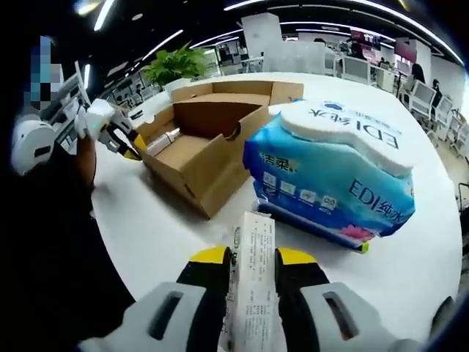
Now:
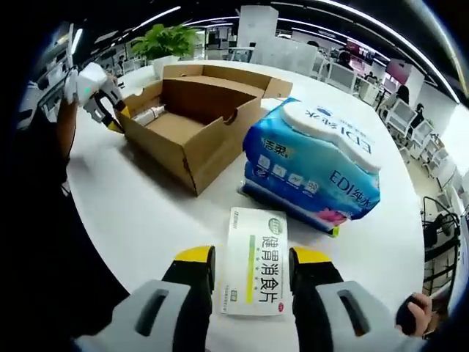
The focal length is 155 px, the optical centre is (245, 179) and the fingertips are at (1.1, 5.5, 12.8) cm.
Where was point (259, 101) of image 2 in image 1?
[266, 109]
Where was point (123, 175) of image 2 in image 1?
[142, 201]
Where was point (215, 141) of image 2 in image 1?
[219, 161]
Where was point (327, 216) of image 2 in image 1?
[353, 233]
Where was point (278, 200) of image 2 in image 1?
[295, 218]
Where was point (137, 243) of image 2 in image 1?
[152, 265]
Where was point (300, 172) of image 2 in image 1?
[311, 187]
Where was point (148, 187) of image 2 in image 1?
[164, 212]
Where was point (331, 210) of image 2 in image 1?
[356, 226]
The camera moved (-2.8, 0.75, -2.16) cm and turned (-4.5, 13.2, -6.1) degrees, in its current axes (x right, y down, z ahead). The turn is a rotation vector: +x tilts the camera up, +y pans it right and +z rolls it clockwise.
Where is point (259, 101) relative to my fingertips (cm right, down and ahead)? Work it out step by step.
Match in image 1: (266, 109)
Lens distortion: small
With the camera's turn undone = (266, 109) rotated by (4.5, -13.2, 6.1) degrees = (238, 95)
Shift in x = 238 - 259 = -21 px
Pixels from centre = 238 - 245 = -7 px
Depth = (focal length * move right - pixels from centre * move ahead) / shift = (155 * (-2.8) - (-7) * (-2.16)) / (-21) = (-434 - 15.12) / (-21) = -449.12 / (-21) = 21.4 cm
Right of the camera ≈ 2.1 cm
Down from the camera ≈ -11.8 cm
Offset = (right, down, depth) - fingertips = (2.1, -11.8, 21.4) - (1.1, 5.5, 12.8) = (1.0, -17.3, 8.6) cm
Is that point where the fingertips would close? no
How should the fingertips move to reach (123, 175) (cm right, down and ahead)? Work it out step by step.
Match in image 1: (142, 201)
Lens distortion: too large to triangulate
Estimated depth ≈ 21.8 cm
Right of the camera ≈ -22.4 cm
Down from the camera ≈ -0.7 cm
Offset = (right, down, depth) - fingertips = (-22.4, -0.7, 21.8) - (1.1, 5.5, 12.8) = (-23.5, -6.2, 9.0) cm
Is that point where the fingertips would close? no
